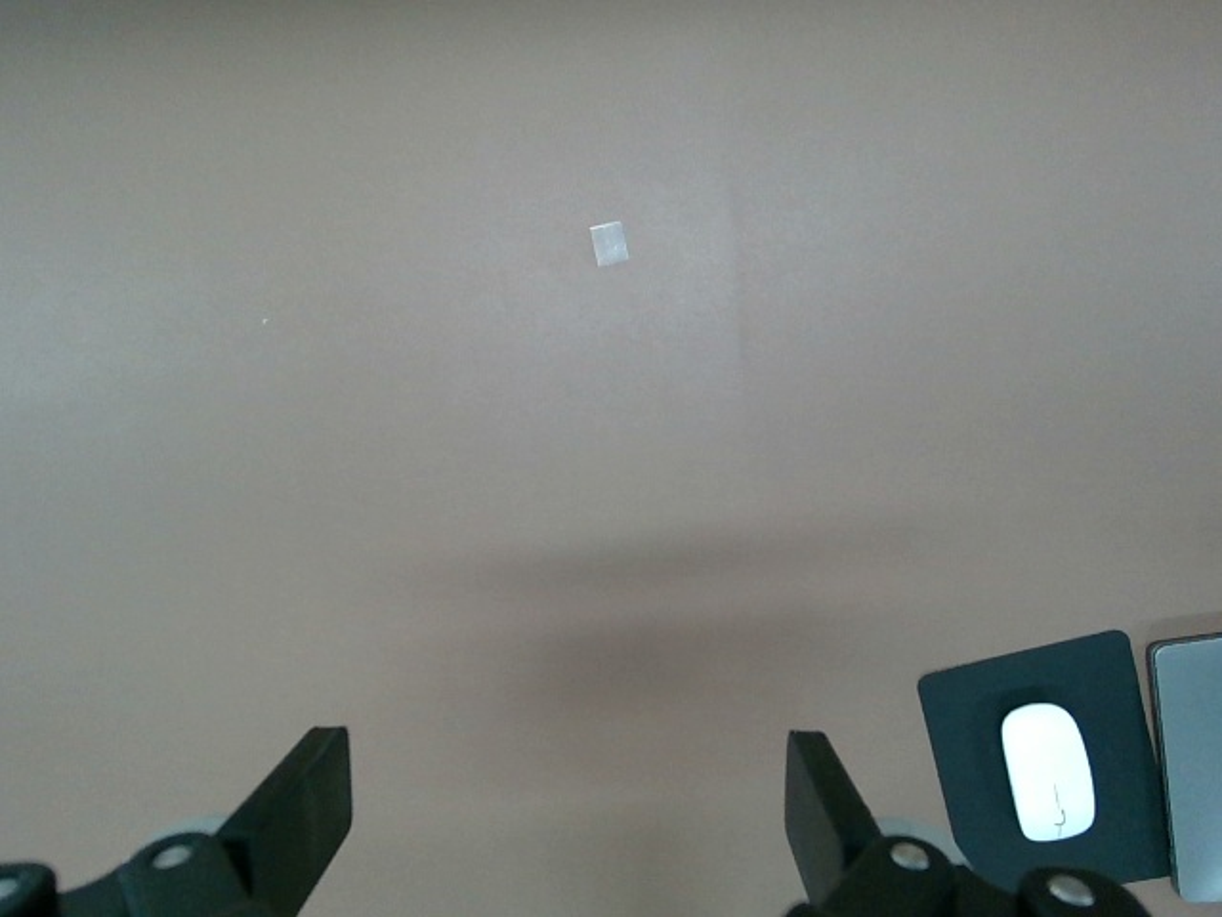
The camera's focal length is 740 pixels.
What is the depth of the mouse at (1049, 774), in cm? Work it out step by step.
Real size ≈ 10.9 cm
Opposite edges: (1035, 704), (1062, 839)
Size in the image = √((1062 - 1035)² + (839 - 704)²) = 138 px
Distance from the camera = focal length × real size / size in the image = 740 × 10.9 / 138 = 58.4 cm
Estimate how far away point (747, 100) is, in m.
0.536
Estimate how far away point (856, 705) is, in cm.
58.0
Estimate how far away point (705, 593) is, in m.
0.580
